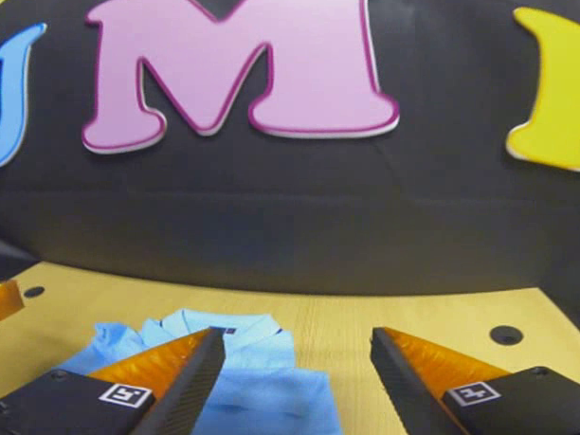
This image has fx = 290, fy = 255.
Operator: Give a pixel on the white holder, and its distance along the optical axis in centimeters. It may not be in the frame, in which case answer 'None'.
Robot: None
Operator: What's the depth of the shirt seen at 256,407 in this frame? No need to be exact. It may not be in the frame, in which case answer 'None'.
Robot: 24 centimetres
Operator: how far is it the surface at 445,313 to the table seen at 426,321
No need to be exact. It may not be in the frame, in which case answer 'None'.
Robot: 5 centimetres
